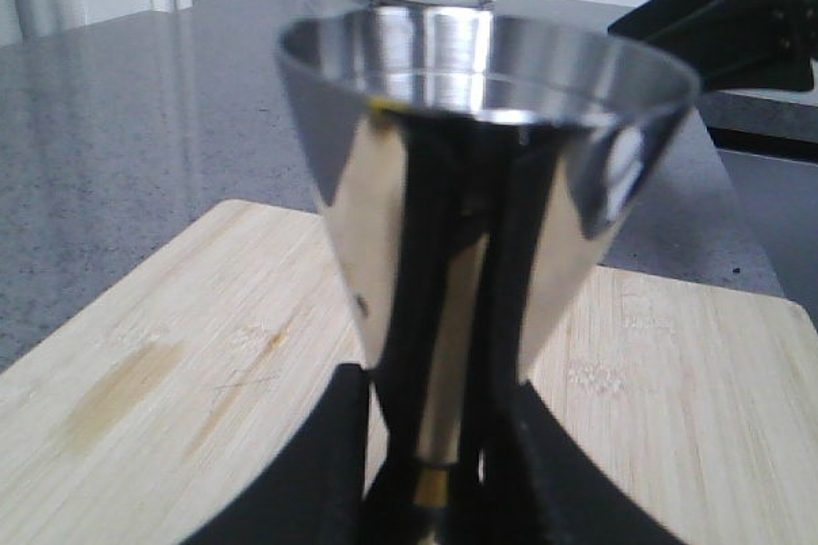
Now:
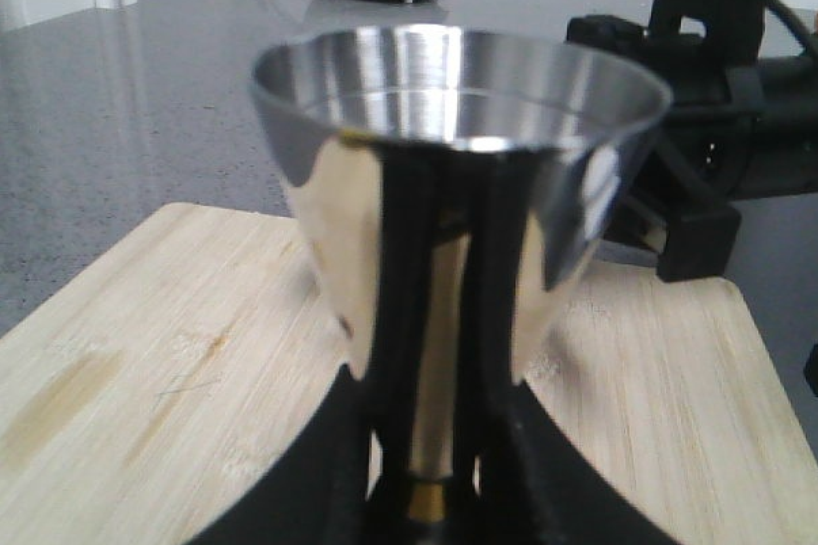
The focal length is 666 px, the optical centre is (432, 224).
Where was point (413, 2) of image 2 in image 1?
hidden
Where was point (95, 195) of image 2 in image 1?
[152, 190]
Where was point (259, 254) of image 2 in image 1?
[315, 253]
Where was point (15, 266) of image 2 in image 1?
[75, 255]
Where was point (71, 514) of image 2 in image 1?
[134, 502]
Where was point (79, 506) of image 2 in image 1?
[142, 494]
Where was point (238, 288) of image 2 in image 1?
[295, 285]
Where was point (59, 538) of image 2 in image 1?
[122, 526]
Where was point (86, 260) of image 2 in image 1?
[144, 253]
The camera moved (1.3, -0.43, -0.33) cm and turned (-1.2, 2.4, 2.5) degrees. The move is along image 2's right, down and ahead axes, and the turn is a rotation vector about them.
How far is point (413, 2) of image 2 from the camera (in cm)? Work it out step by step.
In image 1: hidden, so can't triangulate
Depth by eye ≈ 97.2 cm
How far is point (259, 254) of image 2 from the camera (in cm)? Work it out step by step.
In image 1: (315, 253)
Lens distortion: small
Corrected for the turn = (315, 253) rotated by (1.2, -2.4, -2.5) degrees = (287, 245)
Disparity in x = 287 − 259 = 28 px
Pixels from centre = 287 − 432 = -145 px
Depth = (focal length × move right − pixels from centre × move ahead) ÷ disparity = (666 × 1.3 − (-145) × (-0.33)) ÷ 28 = (865.8 − 47.85) ÷ 28 = 817.95 ÷ 28 = 29.2 cm
